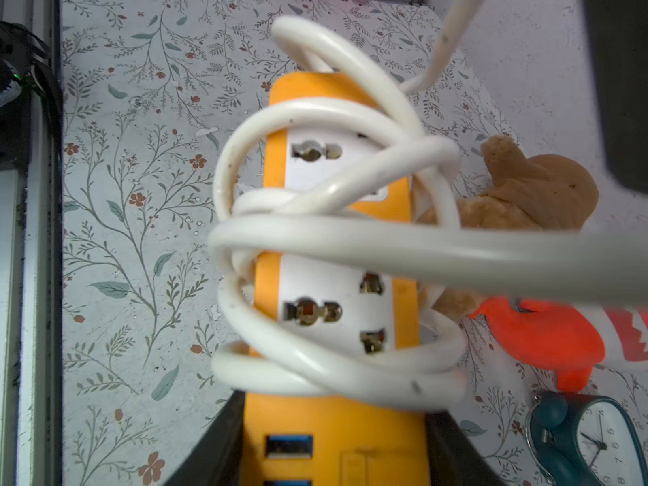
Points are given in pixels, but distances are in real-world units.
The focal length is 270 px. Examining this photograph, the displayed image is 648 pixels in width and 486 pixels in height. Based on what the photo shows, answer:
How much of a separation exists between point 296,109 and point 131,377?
10.90 inches

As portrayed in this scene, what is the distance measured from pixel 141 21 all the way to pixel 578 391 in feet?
2.50

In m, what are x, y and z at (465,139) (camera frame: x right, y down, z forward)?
(0.257, -0.174, 0.477)

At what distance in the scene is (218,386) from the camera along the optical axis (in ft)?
0.86

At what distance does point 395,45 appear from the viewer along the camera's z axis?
1.787 feet

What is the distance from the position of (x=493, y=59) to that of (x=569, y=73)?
15.5 cm

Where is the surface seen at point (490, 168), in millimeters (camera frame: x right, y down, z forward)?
(228, -94, 359)

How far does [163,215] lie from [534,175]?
45.0 cm

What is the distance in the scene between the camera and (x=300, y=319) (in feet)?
0.26

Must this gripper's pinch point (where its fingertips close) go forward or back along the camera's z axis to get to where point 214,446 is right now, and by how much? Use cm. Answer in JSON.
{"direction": "back", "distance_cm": 2.5}

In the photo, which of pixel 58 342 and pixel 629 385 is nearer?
pixel 58 342

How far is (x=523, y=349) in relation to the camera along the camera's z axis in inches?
12.49

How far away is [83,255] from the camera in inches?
10.95

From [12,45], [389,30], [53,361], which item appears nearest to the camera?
[53,361]

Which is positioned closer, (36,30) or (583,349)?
(583,349)

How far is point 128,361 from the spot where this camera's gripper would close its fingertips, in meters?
0.24

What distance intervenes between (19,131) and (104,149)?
0.244ft

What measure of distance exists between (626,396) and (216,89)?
69.2 centimetres

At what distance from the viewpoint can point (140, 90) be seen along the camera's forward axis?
0.36 meters

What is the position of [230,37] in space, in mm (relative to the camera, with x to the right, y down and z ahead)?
(-150, -311, 442)

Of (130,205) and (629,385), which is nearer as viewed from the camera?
(130,205)

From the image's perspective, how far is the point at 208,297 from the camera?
0.29m

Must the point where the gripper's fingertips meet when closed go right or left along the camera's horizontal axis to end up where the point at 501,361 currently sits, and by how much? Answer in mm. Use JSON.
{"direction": "right", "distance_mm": 217}

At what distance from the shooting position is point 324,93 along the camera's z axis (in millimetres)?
92

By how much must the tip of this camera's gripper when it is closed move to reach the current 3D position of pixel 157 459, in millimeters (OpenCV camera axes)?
(-142, 119, 138)

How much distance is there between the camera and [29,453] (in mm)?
220

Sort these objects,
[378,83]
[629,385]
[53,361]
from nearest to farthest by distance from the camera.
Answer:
[378,83], [53,361], [629,385]
